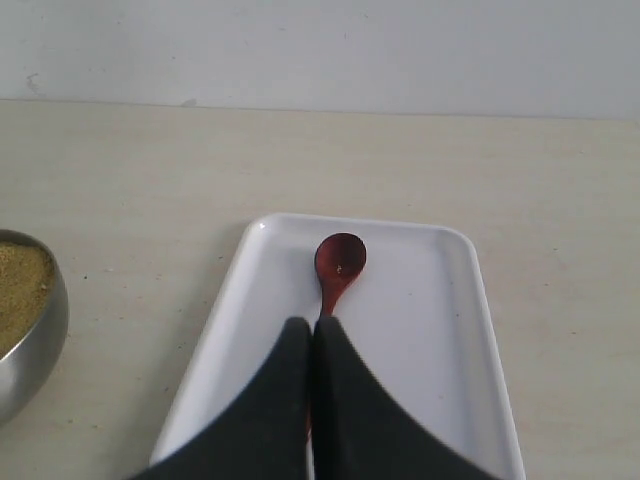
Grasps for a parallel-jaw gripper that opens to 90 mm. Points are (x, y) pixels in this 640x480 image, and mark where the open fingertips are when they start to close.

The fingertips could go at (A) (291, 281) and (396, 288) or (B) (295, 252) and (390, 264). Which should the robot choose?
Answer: B

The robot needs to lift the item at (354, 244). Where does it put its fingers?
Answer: [[302, 265], [377, 273]]

